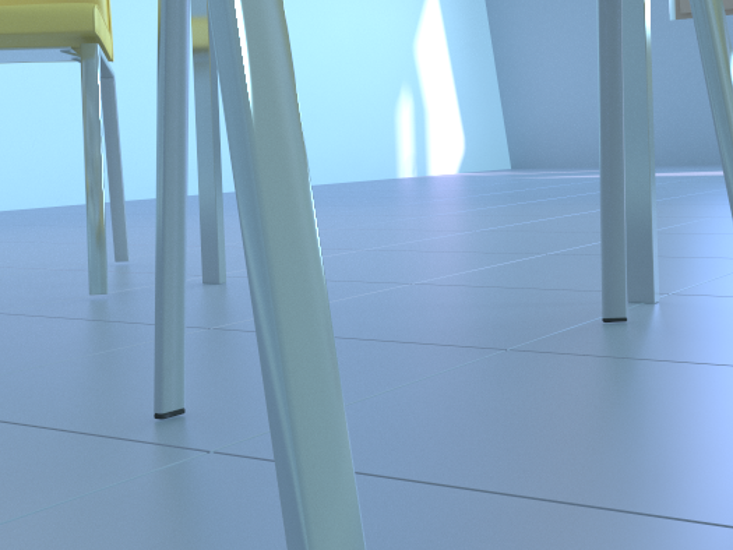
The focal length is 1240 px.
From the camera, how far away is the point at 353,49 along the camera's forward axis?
18.0 feet

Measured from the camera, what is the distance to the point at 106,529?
0.64 meters

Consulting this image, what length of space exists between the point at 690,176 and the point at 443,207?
67.0 inches

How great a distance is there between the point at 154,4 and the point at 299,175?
4383 mm

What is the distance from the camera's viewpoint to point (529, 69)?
6409mm

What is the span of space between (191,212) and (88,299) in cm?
193

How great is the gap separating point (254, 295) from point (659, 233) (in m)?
1.97

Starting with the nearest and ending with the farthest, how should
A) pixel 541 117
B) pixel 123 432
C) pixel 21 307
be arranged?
pixel 123 432, pixel 21 307, pixel 541 117

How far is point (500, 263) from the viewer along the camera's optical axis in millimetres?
1834

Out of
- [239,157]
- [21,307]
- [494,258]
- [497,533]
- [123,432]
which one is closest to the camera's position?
[239,157]

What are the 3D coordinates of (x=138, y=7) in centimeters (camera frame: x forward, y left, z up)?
(449, 83, 98)

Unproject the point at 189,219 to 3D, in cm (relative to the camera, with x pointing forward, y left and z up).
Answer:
(320, 46, 14)

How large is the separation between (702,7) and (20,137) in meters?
3.78

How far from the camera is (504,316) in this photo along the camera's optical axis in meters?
1.31

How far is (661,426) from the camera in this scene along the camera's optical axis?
80 centimetres

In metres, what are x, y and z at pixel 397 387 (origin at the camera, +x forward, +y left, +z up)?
(0.96, -0.02, -0.09)

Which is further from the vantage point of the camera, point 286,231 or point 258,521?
point 258,521

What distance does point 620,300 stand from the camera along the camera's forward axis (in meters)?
1.22

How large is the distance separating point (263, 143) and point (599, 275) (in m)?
1.34

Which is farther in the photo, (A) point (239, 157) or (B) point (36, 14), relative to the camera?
(B) point (36, 14)

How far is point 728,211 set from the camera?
2.71 meters

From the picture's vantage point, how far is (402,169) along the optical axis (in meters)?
5.79

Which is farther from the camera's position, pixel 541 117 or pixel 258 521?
pixel 541 117
